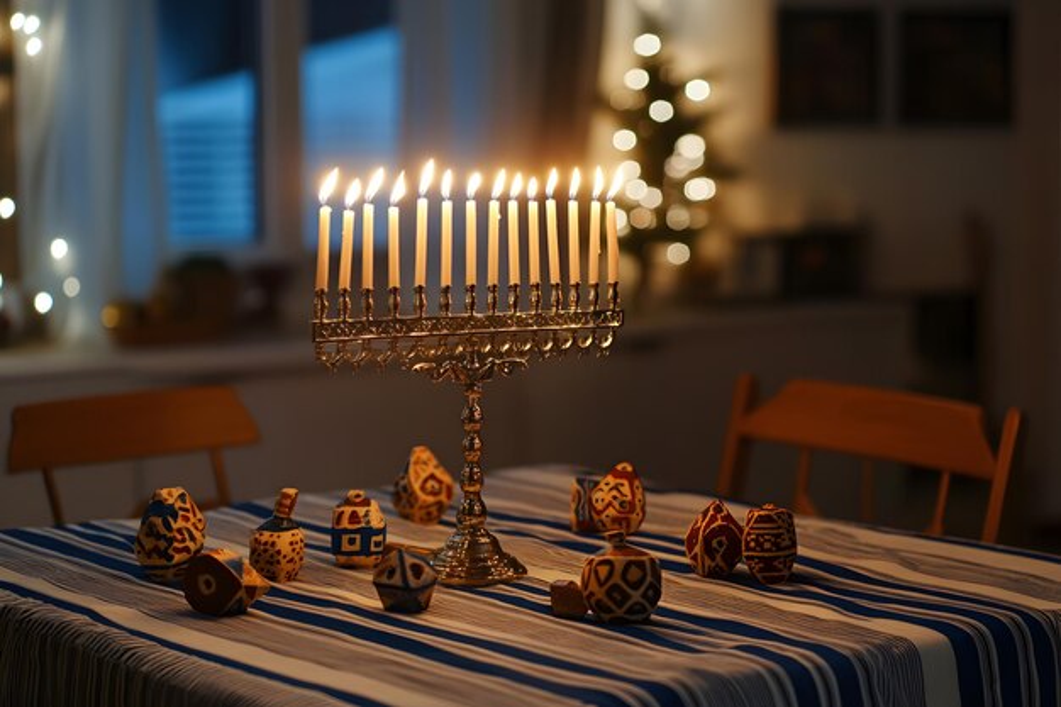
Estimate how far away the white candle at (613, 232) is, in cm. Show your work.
Endpoints: (615, 170), (609, 284)
Actual size ≈ 12.8 cm
Apparent size = √((615 - 609)² + (284 - 170)²) = 114 px
Focal length ≈ 2120 px
Distance from the camera = focal length × actual size / apparent size = 2120 × 12.8 / 114 = 238.0 cm
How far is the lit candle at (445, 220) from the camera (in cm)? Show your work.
Endpoints: (447, 169), (446, 287)
Actual size ≈ 12.4 cm
Apparent size = √((447 - 446)² + (287 - 169)²) = 118 px
Distance from the camera = focal length × actual size / apparent size = 2120 × 12.4 / 118 = 222.8 cm
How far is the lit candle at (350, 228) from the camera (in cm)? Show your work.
Endpoints: (354, 178), (342, 291)
Actual size ≈ 11.9 cm
Apparent size = √((354 - 342)² + (291 - 178)²) = 114 px
Distance from the camera = focal length × actual size / apparent size = 2120 × 11.9 / 114 = 221.3 cm
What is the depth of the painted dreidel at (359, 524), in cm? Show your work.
Endpoints: (358, 489), (358, 568)
Actual size ≈ 8.7 cm
Apparent size = 568 - 489 = 79 px
Distance from the camera = focal length × actual size / apparent size = 2120 × 8.7 / 79 = 233.5 cm
